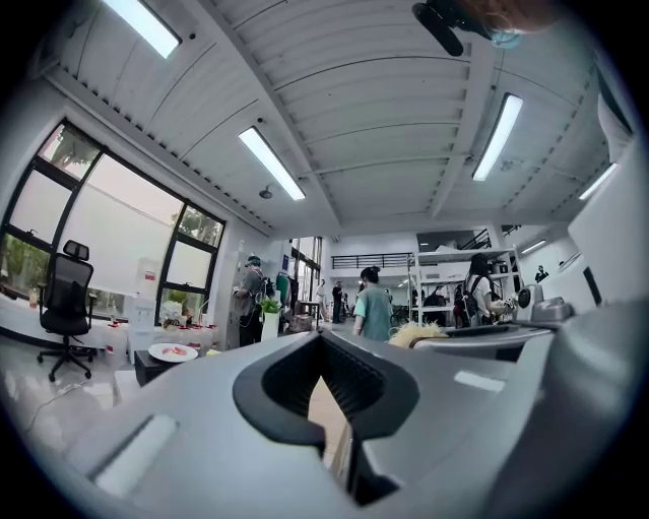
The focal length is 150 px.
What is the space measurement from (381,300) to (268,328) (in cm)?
125.3

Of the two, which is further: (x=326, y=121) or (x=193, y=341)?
(x=193, y=341)

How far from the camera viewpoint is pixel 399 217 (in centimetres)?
305.8

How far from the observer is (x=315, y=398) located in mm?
390

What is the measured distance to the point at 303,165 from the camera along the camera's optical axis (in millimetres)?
1756

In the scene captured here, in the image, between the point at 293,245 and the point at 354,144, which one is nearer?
the point at 354,144

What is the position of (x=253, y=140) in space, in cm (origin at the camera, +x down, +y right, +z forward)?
(-118.7, -70.1, 119.9)

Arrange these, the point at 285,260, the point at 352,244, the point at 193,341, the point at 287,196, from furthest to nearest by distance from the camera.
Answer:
the point at 352,244
the point at 285,260
the point at 287,196
the point at 193,341

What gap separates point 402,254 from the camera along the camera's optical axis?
5484mm

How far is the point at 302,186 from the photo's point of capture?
242.4 cm

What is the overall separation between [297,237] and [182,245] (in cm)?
249.1

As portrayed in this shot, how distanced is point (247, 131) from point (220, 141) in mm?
810

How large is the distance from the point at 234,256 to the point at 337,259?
159.79 inches

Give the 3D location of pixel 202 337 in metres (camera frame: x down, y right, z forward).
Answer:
(1.270, -1.937, 1.891)

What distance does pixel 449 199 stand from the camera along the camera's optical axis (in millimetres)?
2334

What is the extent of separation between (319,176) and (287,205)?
113.5cm

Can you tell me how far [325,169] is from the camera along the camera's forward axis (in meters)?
1.865

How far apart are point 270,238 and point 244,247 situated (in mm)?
949

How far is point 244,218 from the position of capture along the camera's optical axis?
3069 mm

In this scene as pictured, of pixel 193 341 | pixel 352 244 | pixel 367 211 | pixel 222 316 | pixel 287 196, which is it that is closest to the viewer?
pixel 193 341

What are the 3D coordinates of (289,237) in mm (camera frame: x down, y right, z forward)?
(-573, -882, 3813)

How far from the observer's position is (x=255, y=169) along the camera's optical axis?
6.610 feet
